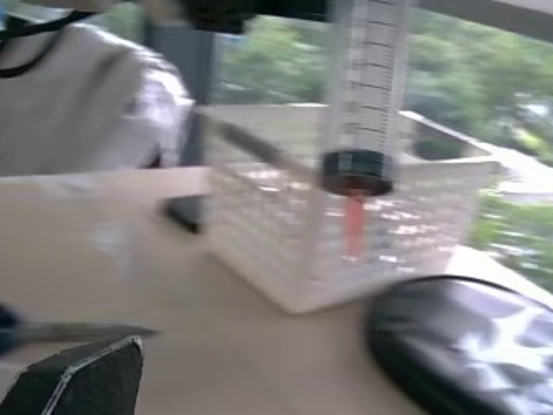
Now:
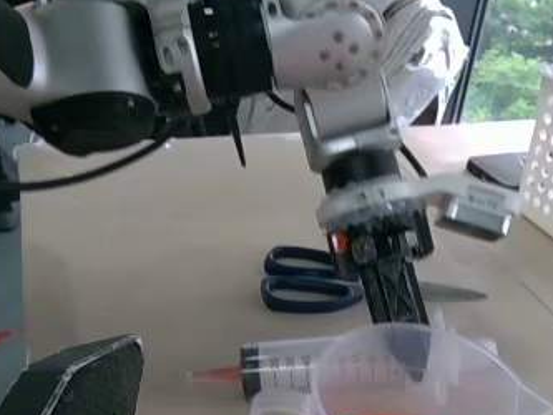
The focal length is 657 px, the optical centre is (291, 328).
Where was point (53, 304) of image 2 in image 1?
out of view
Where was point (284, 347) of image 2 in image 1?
out of view
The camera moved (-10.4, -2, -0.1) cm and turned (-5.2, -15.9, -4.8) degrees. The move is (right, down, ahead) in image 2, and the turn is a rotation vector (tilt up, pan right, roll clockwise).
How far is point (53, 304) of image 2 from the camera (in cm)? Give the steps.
Match in image 1: out of view, so can't triangulate
Depth by eye ≈ 44.3 cm
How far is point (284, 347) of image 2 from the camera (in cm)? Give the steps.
Match in image 1: out of view, so can't triangulate
Depth by eye ≈ 40.4 cm
